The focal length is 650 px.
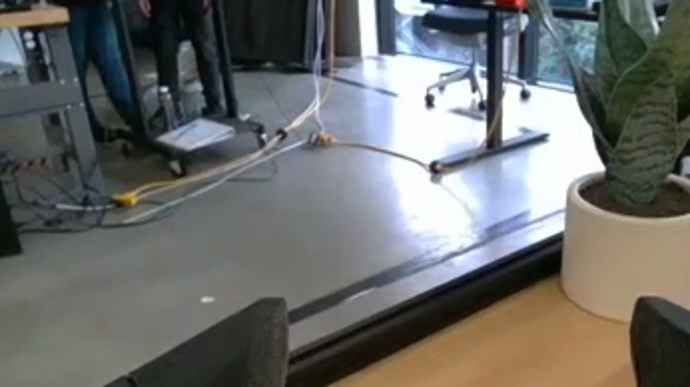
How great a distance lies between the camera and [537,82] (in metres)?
3.804

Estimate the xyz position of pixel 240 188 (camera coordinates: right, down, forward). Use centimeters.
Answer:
(-46.8, -2.0, 300.0)

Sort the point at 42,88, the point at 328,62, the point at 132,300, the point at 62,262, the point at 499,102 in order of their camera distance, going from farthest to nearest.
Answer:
the point at 328,62, the point at 499,102, the point at 42,88, the point at 62,262, the point at 132,300

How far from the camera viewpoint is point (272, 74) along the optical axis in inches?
199.88

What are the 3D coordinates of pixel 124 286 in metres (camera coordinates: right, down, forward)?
(-0.729, 0.311, 2.213)

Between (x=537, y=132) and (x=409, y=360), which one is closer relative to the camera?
(x=409, y=360)

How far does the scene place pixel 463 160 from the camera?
10.255 feet

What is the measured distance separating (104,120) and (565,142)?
249.4 centimetres

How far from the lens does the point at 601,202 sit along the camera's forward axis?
1.418ft

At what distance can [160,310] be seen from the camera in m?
2.044

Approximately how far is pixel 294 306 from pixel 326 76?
123.25 inches

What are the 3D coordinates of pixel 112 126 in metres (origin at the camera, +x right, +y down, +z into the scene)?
(-1.248, -0.358, 3.638)

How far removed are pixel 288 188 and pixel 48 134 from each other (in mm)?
1109

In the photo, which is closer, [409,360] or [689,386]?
[689,386]

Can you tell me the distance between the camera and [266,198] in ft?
9.434

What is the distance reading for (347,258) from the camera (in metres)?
2.303

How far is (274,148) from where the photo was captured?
137.15 inches

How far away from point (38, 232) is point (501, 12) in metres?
2.076

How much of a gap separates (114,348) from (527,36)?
2.867 metres

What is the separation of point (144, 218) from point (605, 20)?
2.536m

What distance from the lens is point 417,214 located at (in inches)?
102.95

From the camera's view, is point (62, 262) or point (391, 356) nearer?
point (391, 356)

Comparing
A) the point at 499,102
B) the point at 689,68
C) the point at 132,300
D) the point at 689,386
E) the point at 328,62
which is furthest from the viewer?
the point at 328,62
